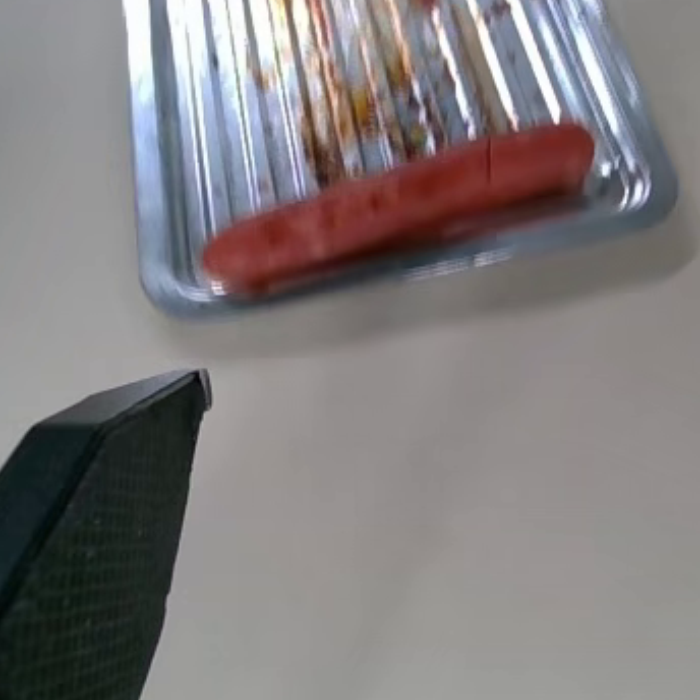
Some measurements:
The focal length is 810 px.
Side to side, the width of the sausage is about 21 mm.
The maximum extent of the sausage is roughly 105 mm.
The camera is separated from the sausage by 204 mm.
